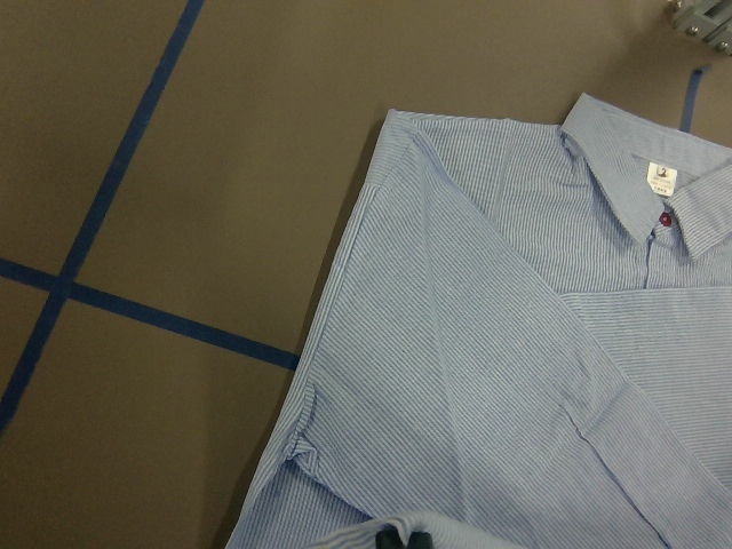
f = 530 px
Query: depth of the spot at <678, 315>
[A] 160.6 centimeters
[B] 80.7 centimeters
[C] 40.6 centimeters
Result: C
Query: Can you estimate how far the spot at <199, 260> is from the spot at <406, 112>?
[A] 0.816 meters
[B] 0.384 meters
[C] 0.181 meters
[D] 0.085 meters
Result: C
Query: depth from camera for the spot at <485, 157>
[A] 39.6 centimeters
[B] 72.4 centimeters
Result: A
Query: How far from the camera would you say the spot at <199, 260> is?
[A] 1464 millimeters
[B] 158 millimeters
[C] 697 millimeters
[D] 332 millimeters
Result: D
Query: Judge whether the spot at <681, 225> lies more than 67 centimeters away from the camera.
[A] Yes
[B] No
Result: B
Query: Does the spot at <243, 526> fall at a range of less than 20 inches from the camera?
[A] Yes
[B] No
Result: A
